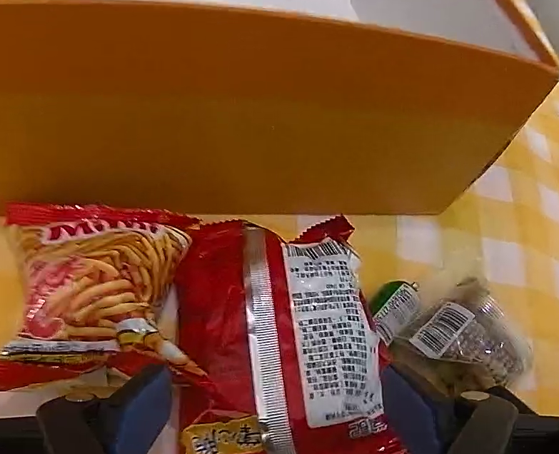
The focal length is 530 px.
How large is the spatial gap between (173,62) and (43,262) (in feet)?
0.26

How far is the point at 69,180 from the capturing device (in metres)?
0.20

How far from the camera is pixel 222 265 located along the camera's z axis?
8.23 inches

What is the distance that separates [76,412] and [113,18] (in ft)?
0.37

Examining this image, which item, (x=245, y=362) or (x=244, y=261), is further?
(x=244, y=261)

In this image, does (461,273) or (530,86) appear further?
(461,273)

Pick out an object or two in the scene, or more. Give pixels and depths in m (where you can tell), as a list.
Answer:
- orange box [203,113]: 0.190 m
- red packet [289,340]: 0.186 m
- clear packet [467,340]
- small green pack [396,302]: 0.228 m

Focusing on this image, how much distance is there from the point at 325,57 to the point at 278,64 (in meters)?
0.02

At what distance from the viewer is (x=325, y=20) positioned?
0.543 feet

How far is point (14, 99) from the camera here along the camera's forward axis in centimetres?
16.2

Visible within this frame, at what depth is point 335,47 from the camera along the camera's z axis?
6.91 inches

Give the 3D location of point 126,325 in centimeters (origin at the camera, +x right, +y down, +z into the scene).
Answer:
(-4.8, 3.0, 16.0)

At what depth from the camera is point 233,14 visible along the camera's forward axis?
6.14 inches

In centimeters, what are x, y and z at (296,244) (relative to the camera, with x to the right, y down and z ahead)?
(0.7, 0.7, 21.7)

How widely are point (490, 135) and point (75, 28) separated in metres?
0.19

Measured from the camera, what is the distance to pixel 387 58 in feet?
0.61

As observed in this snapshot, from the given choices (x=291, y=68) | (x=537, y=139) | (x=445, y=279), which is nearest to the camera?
(x=291, y=68)

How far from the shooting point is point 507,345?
0.21m
